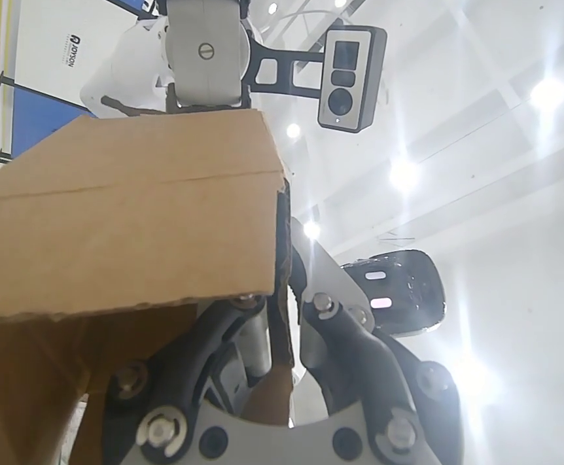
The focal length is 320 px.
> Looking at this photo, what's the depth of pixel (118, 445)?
approximately 0.063 m
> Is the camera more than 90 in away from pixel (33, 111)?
yep
